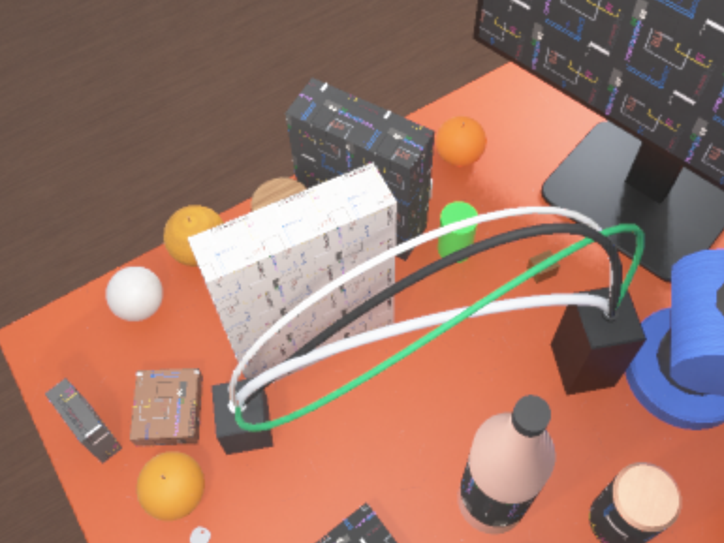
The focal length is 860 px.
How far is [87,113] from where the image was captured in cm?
202.2

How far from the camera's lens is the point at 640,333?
34.89 inches

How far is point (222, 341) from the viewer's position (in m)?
1.053

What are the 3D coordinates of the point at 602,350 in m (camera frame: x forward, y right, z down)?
(0.890, 0.250, 0.081)

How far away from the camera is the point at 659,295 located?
1.066 meters

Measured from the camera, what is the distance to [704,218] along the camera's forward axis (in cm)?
110.4

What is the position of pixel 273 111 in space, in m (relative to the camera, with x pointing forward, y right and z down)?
(2.013, -0.210, -0.381)

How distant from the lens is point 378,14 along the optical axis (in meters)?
2.149

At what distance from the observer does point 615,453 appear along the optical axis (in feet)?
3.211

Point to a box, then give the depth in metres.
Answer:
(299, 262), 0.807 metres

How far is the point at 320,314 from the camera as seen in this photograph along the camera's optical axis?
36.49 inches
